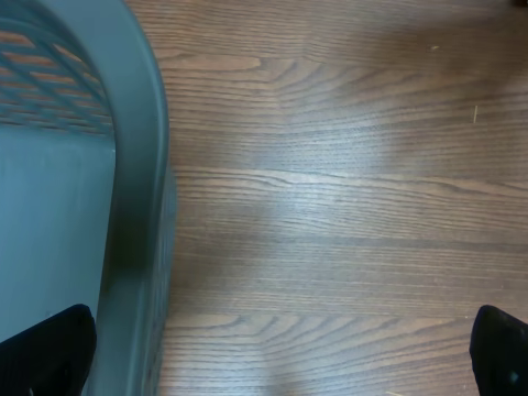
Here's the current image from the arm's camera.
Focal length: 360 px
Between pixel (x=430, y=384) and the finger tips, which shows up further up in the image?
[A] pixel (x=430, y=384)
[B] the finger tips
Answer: B
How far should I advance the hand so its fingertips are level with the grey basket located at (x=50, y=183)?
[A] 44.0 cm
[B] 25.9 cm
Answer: B
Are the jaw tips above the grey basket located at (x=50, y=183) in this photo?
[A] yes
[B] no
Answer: B
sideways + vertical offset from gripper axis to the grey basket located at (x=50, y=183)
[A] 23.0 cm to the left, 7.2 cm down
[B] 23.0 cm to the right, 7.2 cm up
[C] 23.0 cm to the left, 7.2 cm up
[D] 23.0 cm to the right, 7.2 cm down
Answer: A
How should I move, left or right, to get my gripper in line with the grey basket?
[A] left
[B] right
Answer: A
